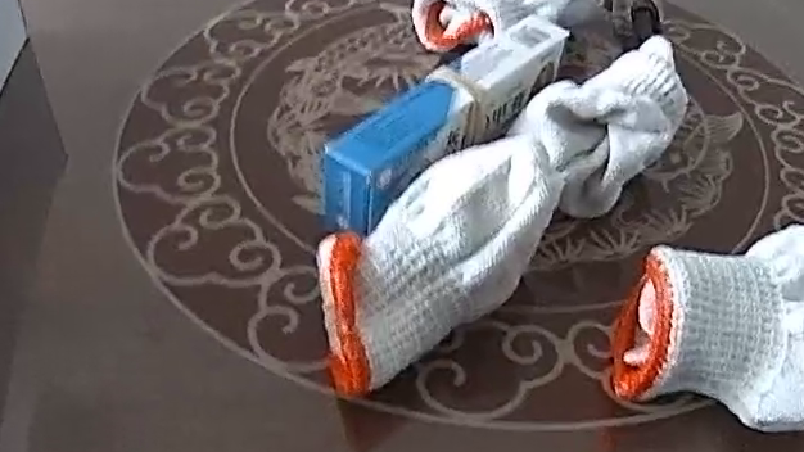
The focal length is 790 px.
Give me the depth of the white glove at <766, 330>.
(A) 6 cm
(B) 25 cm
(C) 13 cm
B
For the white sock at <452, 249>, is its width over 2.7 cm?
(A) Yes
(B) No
A
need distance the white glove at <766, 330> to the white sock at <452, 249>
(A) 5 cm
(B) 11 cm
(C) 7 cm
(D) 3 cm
B
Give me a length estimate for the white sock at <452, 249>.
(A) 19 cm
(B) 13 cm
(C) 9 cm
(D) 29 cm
C
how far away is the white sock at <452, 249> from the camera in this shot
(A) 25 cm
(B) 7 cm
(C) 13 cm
A
